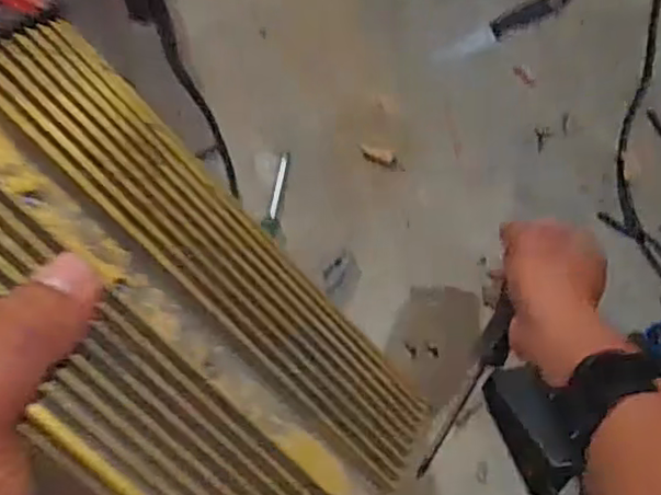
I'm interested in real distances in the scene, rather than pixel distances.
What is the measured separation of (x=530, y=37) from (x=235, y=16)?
11.60 inches

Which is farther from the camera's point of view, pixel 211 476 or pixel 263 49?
pixel 263 49

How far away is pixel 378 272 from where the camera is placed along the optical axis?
2.308ft

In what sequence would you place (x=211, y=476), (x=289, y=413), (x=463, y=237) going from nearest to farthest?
(x=211, y=476) < (x=289, y=413) < (x=463, y=237)

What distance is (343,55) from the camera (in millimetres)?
718

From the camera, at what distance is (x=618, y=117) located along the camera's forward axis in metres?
0.701

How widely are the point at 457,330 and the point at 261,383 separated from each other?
17.76 inches

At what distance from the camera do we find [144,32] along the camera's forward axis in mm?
747

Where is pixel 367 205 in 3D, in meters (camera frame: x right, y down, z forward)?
(0.037, -0.041, 0.709)

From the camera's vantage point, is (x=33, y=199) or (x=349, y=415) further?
(x=349, y=415)

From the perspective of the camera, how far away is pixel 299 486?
25.1 centimetres

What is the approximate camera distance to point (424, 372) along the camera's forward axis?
27.13 inches

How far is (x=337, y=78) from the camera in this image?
2.355 feet

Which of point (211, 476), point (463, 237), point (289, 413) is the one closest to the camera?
point (211, 476)

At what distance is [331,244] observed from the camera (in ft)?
2.316

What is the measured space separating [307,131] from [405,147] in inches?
3.82

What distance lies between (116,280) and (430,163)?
500mm

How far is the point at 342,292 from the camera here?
690 millimetres

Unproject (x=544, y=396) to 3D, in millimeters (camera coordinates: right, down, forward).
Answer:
(120, 84, 392)

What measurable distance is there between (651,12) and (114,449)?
2.274 feet

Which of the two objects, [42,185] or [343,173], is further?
[343,173]

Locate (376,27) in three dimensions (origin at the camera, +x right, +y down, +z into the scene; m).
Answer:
(0.047, -0.218, 0.718)

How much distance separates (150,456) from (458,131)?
545mm
